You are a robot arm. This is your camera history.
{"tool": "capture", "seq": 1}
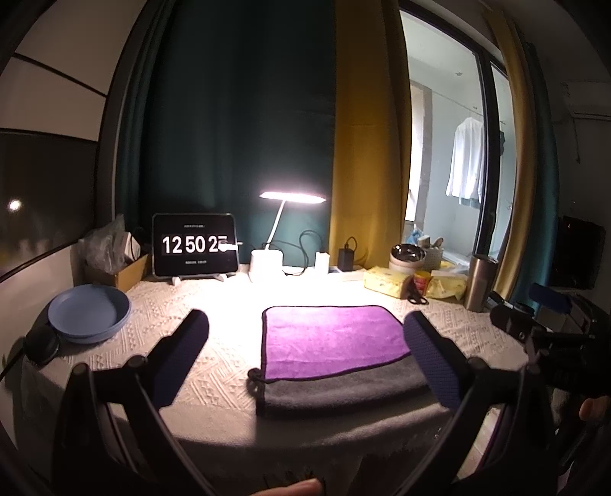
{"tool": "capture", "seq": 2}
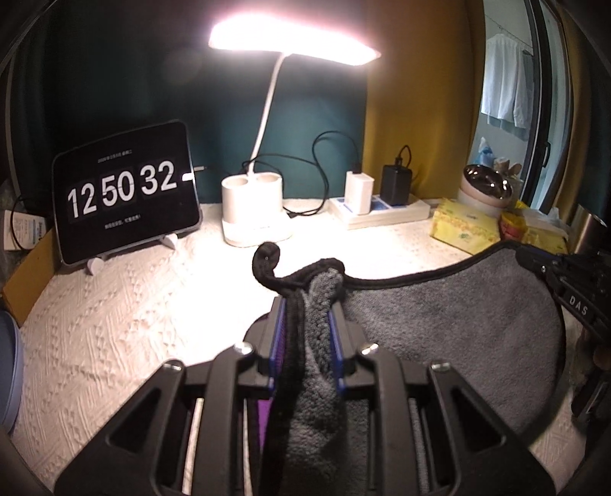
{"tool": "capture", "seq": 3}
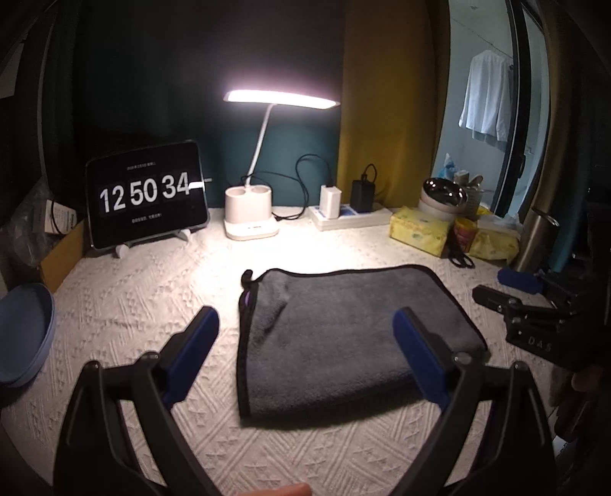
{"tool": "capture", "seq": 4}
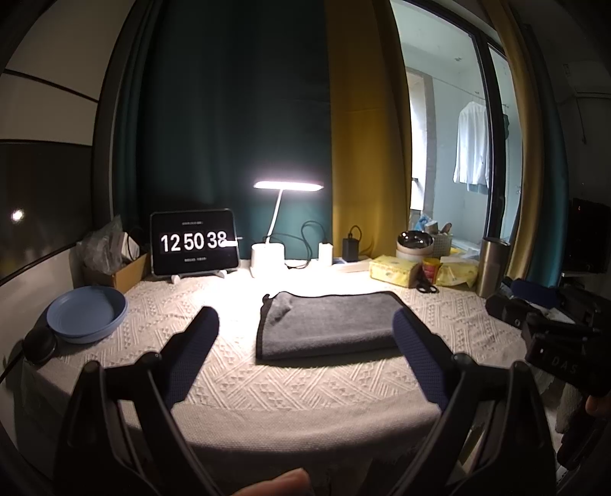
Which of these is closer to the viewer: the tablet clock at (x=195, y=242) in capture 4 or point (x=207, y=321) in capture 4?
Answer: The closer one is point (x=207, y=321) in capture 4.
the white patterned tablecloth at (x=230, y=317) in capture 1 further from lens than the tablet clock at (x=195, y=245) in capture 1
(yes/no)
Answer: No
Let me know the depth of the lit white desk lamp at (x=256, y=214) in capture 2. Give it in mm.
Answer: Around 338 mm.
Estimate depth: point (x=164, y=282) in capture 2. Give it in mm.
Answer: Roughly 241 mm.
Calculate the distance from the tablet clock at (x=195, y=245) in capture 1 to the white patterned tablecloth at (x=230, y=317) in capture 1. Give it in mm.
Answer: Roughly 262 mm in a straight line.
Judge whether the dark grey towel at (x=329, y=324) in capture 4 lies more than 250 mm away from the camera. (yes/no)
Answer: Yes
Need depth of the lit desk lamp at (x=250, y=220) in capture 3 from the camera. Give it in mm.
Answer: About 447 mm from the camera.
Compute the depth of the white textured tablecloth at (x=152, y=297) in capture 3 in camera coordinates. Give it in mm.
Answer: Roughly 266 mm from the viewpoint.
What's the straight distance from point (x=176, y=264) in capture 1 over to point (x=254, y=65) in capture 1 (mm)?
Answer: Just about 629 mm.
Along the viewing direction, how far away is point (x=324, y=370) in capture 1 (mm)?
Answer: Maybe 327 mm.
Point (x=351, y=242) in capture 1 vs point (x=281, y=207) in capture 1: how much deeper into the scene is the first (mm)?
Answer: Point (x=351, y=242) in capture 1 is 128 mm farther back.
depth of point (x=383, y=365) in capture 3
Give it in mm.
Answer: Estimated at 200 mm.
